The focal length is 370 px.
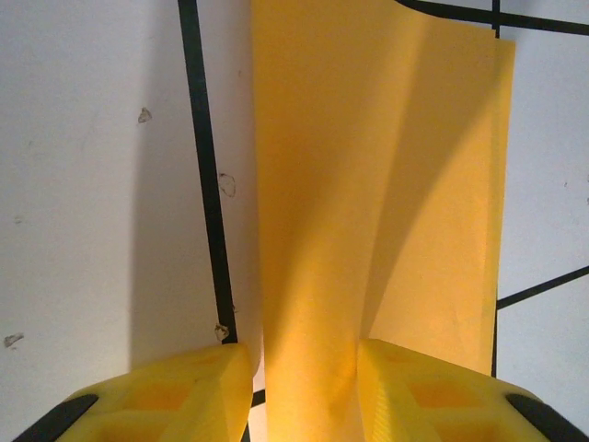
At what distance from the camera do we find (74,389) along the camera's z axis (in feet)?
0.246

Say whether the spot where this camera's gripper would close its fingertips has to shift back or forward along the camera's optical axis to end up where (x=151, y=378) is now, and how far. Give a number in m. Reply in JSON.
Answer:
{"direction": "back", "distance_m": 0.023}

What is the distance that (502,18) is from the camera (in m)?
0.119

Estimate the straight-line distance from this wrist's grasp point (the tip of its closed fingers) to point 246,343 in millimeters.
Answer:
14

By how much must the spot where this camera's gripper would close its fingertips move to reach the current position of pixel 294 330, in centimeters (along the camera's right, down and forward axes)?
(-0.1, -0.6, 0.1)

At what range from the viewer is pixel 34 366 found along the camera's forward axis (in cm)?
7.1

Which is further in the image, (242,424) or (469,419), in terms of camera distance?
(242,424)

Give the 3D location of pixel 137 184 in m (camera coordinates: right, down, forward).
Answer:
(-0.032, -0.008, 0.076)

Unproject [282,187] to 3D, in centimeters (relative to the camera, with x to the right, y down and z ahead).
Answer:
(-0.3, -0.9, 8.8)

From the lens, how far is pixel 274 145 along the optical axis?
0.283 feet

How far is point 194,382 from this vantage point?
0.228 ft

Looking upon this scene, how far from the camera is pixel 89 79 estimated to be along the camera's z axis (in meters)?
0.070

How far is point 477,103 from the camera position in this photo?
0.380ft

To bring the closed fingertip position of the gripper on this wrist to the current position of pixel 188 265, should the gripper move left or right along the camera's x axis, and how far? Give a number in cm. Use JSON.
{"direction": "left", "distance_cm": 2.5}

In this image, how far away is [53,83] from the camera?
67mm

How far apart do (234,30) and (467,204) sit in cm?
8.9

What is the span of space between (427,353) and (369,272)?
40 millimetres

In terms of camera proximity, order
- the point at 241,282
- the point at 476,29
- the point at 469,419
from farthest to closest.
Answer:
1. the point at 476,29
2. the point at 241,282
3. the point at 469,419

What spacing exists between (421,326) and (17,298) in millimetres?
107

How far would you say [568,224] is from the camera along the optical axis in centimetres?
15.1

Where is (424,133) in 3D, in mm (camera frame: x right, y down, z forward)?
(39, -26, 107)

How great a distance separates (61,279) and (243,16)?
0.224 ft

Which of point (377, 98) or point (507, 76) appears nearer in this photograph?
point (377, 98)

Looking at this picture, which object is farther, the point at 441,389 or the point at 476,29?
the point at 476,29

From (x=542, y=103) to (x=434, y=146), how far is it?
59mm

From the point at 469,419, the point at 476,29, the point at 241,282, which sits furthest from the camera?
the point at 476,29

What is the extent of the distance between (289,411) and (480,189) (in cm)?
9.2
